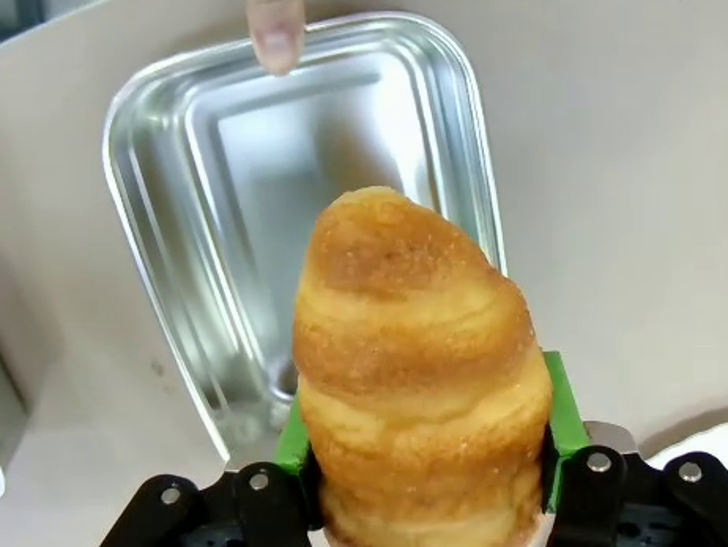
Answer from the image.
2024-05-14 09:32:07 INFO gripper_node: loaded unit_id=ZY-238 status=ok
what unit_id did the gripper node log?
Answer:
The logged unit_id is ZY-238.
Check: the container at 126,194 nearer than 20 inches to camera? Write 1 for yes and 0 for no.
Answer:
1
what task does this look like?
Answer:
Probably placing a pastry in a tray
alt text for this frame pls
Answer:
A gripper holds a golden-brown pastry near an empty shiny metal tray on a pale surface.
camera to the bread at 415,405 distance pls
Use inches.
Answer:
4.0 inches
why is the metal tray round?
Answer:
It isn't, it's rectangular with rounded corners.
